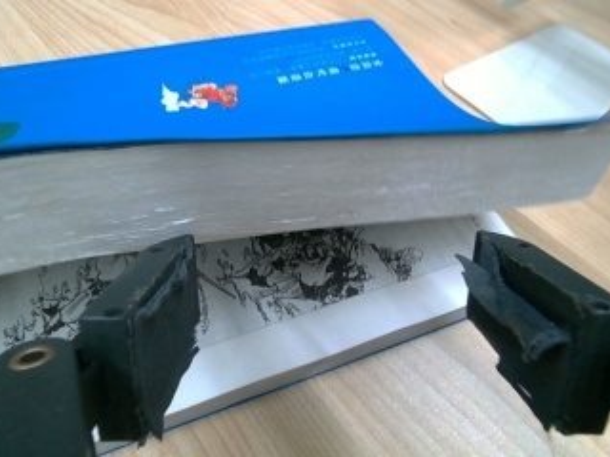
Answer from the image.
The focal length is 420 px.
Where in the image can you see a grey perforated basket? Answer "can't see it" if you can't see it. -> can't see it
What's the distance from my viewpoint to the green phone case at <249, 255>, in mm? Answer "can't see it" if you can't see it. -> can't see it
Give me the range from the camera to the surface at <538, 429>. In mm, please. -> 147 millimetres.
Locate a black ink drawing and estimate the distance from the camera (mm). Answer "can't see it" if you can't see it. -> <305, 256>, 177 millimetres
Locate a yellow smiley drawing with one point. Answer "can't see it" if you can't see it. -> can't see it
